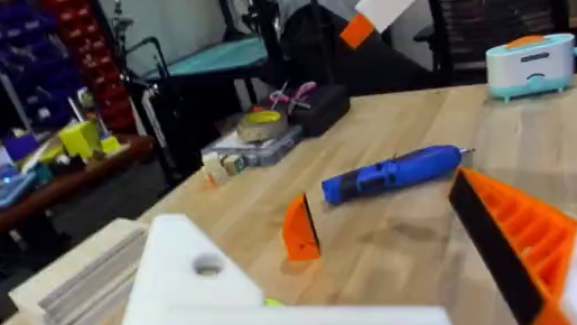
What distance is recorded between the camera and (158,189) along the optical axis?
310.2cm

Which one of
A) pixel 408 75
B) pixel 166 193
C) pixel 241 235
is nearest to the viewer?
pixel 241 235

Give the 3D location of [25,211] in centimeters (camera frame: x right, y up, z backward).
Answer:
(-86.9, -16.1, -129.3)

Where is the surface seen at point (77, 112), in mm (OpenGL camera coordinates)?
(-910, 216, -1711)

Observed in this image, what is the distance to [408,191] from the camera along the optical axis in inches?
23.68

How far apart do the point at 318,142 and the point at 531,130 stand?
36.7cm

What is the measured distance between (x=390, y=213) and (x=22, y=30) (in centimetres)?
386.3

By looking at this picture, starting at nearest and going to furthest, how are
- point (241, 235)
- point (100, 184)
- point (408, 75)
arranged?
point (241, 235) → point (408, 75) → point (100, 184)

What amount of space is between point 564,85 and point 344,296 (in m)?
0.591

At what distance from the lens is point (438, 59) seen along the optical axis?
1.821m

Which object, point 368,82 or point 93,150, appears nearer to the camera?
point 93,150

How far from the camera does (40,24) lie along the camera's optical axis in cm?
345.4

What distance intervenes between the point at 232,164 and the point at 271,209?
188mm

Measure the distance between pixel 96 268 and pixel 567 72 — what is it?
827 mm

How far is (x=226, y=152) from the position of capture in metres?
0.850

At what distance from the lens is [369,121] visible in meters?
0.877

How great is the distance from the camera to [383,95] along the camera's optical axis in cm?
99.5

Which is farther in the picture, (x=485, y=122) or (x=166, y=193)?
(x=166, y=193)

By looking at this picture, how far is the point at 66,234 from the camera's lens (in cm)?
281.0

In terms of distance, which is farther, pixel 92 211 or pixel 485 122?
pixel 92 211

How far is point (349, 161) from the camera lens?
0.733 m

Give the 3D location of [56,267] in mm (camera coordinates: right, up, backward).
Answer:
(-330, -149, -559)

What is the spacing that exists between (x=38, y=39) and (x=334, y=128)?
11.688 ft
